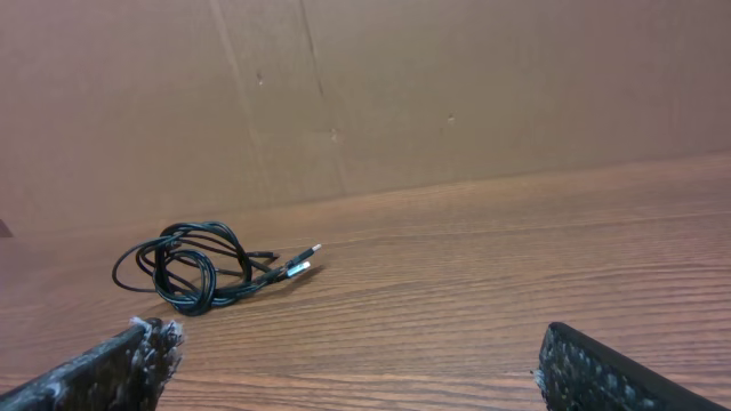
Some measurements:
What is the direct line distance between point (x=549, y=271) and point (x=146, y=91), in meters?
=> 0.683 m
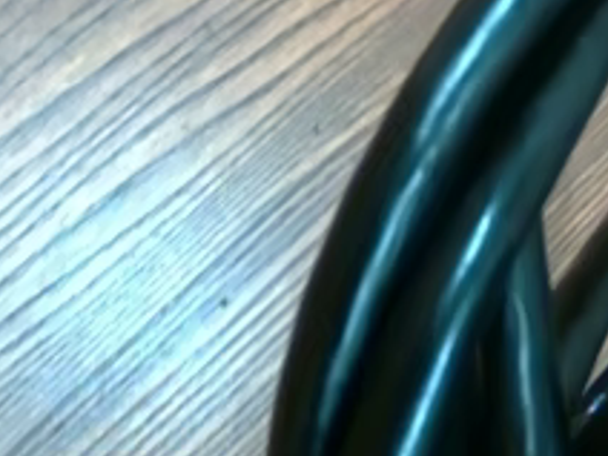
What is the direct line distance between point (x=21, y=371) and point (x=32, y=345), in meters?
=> 0.008 m
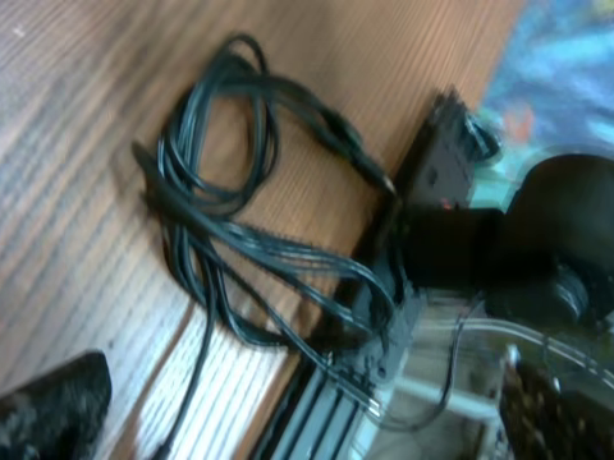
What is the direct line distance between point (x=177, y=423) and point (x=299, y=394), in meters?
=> 0.077 m
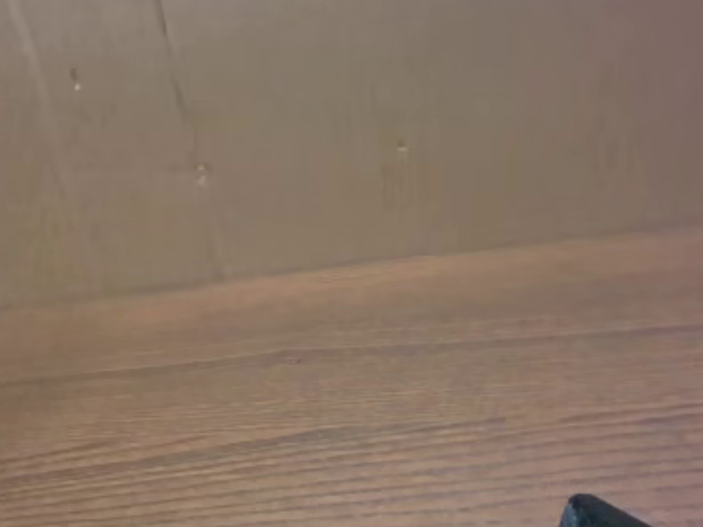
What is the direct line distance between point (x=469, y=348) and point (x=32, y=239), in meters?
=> 0.464 m
